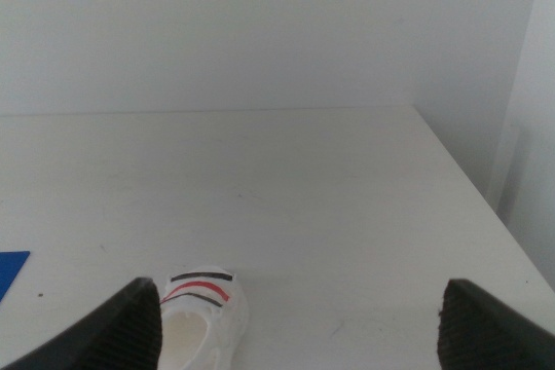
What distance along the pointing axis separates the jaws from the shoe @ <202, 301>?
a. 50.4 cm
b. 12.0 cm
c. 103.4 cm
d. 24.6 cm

b.

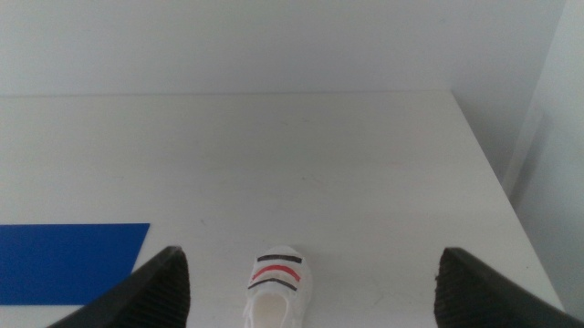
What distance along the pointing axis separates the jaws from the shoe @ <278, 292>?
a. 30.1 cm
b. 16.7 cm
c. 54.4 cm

b.

